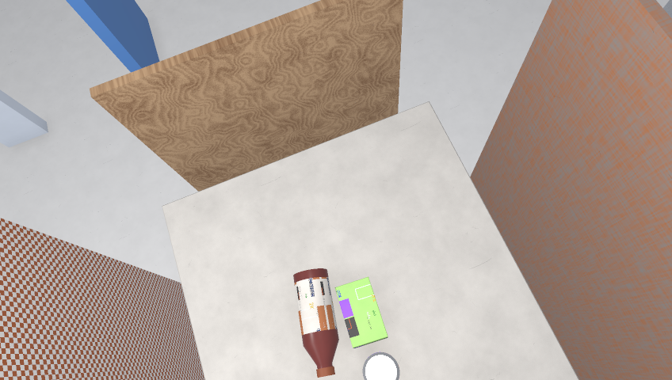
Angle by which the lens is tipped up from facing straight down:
21 deg
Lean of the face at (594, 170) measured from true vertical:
0 deg
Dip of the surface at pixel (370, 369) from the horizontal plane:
1 deg
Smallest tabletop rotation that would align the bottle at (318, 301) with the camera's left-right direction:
80 deg
